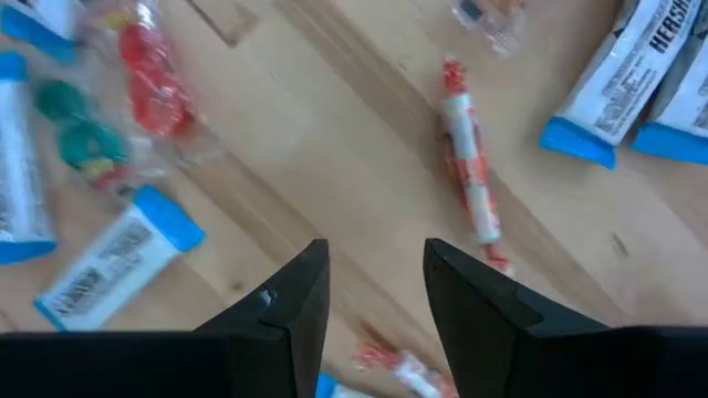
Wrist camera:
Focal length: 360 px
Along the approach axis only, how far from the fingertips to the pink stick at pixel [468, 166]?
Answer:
1.8 inches forward.
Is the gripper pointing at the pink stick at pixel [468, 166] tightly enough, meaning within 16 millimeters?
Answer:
no
